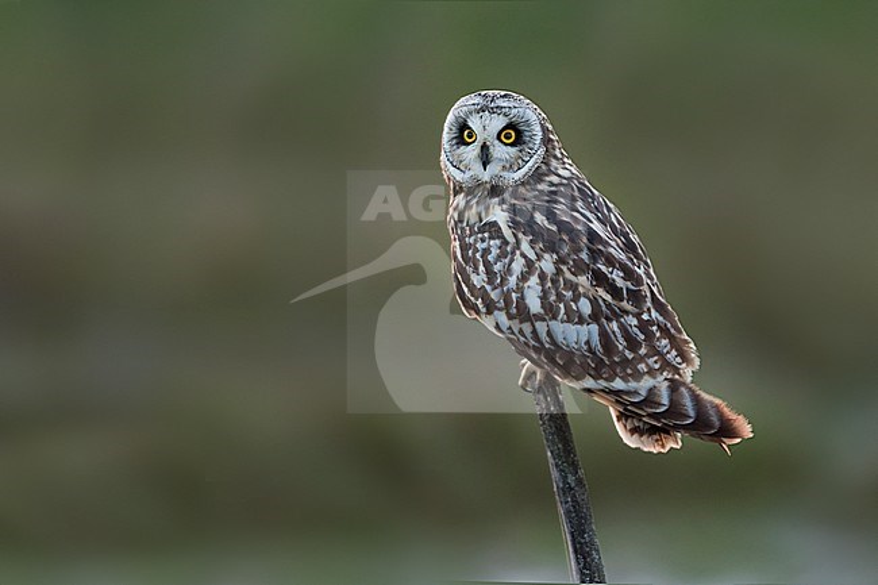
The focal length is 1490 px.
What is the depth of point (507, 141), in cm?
117.8
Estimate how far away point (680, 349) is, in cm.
120.0
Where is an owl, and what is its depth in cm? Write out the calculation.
Pixel: (567, 277)
Endpoints: (449, 112), (727, 450)
Size in the image = √((727 - 449)² + (450 - 112)²) = 438 px
Actual size ≈ 35.0 cm
Distance from the camera = focal length × actual size / size in the image = 1490 × 35.0 / 438 = 119.1 cm
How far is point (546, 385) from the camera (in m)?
1.22
